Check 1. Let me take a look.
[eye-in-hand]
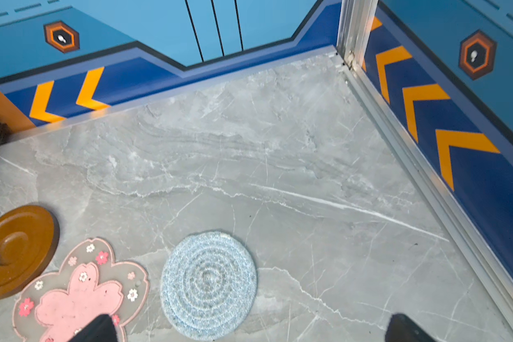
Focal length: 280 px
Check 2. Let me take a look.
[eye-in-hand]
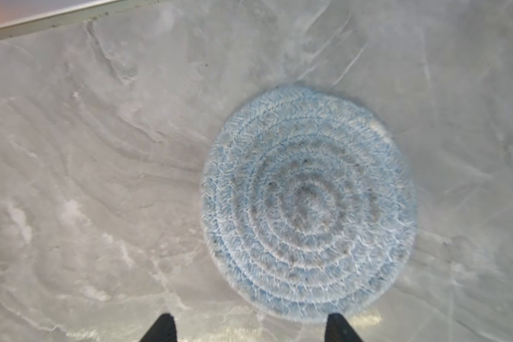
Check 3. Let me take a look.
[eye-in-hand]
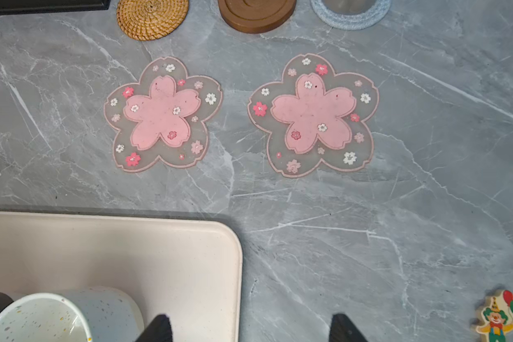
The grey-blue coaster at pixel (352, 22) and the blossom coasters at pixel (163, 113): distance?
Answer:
26.7cm.
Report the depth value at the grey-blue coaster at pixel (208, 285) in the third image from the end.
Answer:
30.1cm.
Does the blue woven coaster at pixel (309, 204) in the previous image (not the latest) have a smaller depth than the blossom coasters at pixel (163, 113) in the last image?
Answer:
Yes.
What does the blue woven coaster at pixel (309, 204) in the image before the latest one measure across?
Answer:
10.4cm.
